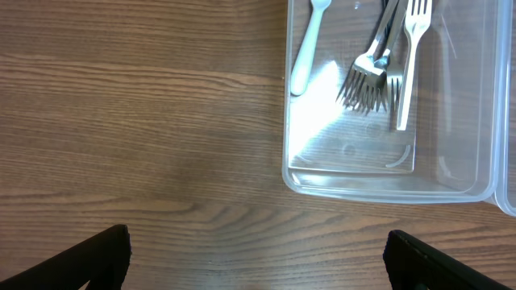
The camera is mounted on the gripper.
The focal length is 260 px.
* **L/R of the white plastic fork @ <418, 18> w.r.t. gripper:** right
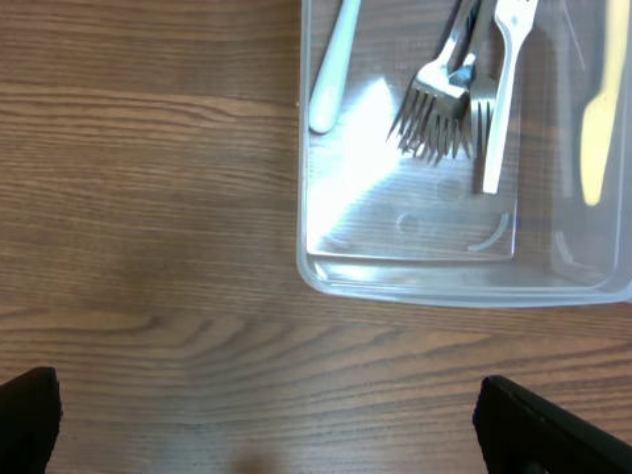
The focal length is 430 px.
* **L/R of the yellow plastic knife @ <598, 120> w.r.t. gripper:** right
